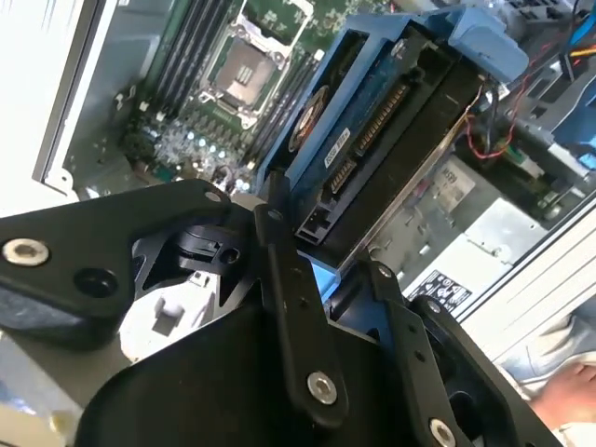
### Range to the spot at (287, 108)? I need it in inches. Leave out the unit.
16.5

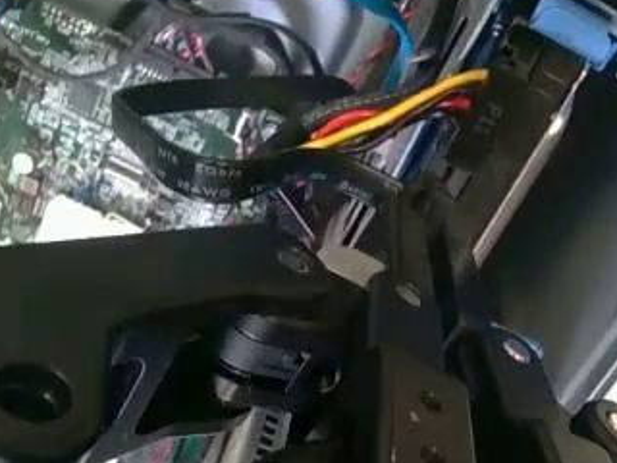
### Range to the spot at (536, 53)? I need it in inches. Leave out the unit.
6.3

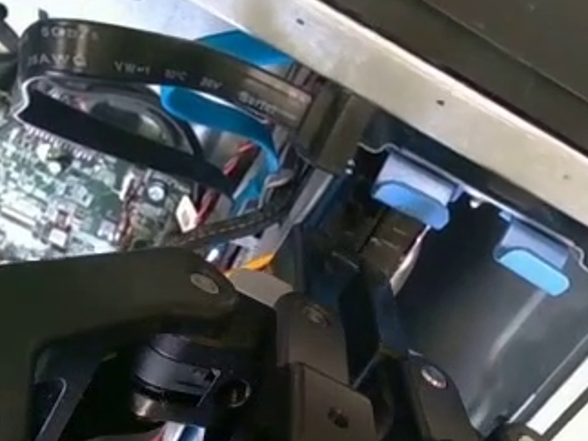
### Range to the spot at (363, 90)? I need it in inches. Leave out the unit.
5.1

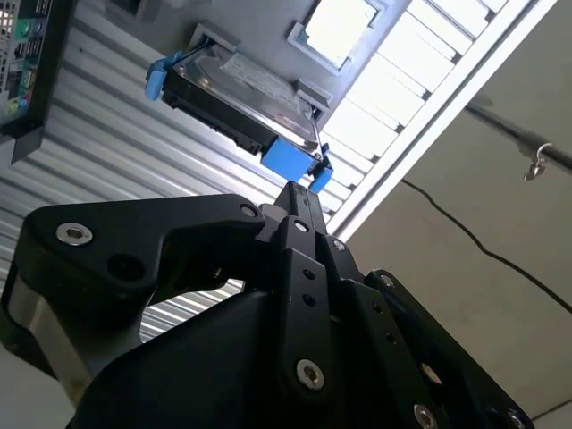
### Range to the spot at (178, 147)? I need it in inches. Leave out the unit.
14.6

